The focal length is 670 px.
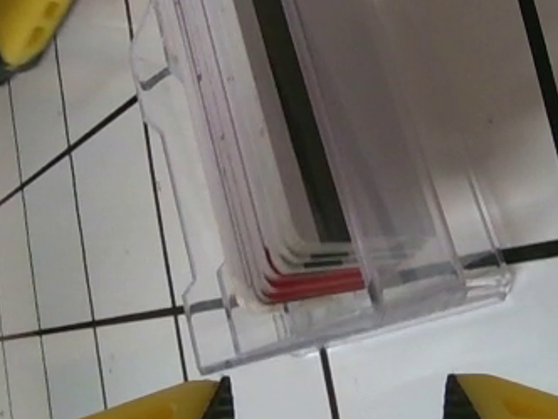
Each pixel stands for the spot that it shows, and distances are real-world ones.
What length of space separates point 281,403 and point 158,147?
4.94 inches

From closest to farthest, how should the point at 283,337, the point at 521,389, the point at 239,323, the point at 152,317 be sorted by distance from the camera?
the point at 521,389 < the point at 283,337 < the point at 239,323 < the point at 152,317

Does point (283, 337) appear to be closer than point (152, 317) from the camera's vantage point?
Yes

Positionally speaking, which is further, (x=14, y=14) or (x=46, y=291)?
(x=46, y=291)

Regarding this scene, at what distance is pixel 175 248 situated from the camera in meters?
0.30

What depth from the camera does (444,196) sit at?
0.563 ft

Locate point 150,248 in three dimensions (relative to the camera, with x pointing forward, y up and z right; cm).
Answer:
(31.6, -1.8, -5.9)

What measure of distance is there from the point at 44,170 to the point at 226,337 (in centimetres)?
22.1

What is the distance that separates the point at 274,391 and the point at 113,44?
189mm

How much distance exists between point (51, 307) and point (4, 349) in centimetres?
12.8

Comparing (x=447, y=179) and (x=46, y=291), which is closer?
(x=447, y=179)

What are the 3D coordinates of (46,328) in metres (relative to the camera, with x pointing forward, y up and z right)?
(0.449, -0.077, -0.152)

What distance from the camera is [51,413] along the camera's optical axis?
45.5 cm

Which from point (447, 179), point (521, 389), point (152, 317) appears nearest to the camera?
point (521, 389)

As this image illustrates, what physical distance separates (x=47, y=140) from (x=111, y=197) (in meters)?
0.10

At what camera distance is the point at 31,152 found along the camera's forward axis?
0.45 metres

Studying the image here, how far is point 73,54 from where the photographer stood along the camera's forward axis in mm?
375

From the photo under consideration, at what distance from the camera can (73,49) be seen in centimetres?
37.5

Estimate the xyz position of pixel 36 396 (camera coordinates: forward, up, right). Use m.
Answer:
(0.481, -0.129, -0.168)

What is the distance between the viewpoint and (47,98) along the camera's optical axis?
414 mm

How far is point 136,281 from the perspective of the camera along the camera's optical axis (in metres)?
0.33

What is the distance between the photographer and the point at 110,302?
0.36 meters

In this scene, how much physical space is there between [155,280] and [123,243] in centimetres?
3.7
